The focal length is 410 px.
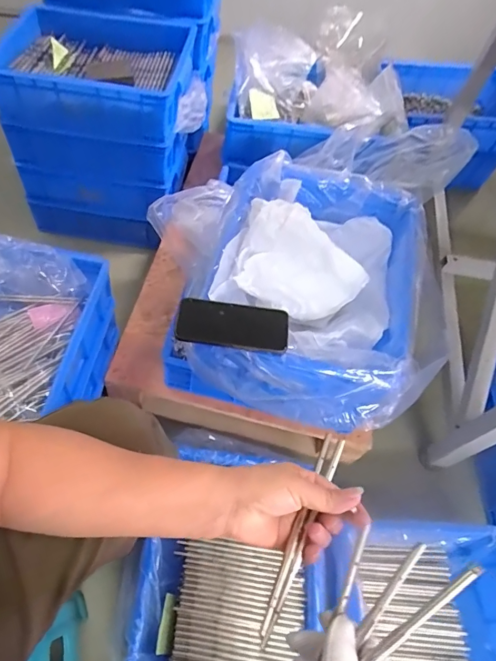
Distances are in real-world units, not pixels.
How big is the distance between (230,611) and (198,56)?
1193 mm

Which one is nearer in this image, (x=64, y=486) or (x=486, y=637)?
(x=64, y=486)

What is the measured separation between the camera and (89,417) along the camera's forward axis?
400 mm

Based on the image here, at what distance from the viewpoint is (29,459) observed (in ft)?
1.024

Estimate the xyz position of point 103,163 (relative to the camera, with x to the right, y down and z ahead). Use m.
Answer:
(-0.359, -0.389, 1.029)

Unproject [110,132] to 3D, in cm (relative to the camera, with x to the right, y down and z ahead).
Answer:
(-31.7, -42.6, 96.2)

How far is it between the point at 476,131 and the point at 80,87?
3.591ft

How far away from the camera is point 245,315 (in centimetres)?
63.4

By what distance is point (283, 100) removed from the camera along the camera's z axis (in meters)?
1.033

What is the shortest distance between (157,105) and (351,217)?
1.460 feet

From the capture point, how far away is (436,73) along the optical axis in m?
1.535

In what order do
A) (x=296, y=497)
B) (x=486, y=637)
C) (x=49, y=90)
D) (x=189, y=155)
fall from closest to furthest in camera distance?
(x=296, y=497), (x=486, y=637), (x=49, y=90), (x=189, y=155)

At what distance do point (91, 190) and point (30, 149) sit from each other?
0.542 ft

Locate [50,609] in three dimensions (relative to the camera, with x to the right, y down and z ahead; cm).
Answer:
(-21.3, 30.4, 37.4)

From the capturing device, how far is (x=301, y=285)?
70.7 centimetres

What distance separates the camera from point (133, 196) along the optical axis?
1083 mm

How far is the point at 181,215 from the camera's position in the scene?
0.875 metres

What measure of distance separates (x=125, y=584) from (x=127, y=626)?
8.4 centimetres

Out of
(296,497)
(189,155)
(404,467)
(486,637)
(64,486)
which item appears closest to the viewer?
(64,486)

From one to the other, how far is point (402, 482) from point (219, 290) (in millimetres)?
739

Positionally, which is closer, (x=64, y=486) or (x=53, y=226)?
(x=64, y=486)

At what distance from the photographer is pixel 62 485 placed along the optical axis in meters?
0.307

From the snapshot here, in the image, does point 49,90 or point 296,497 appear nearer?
point 296,497
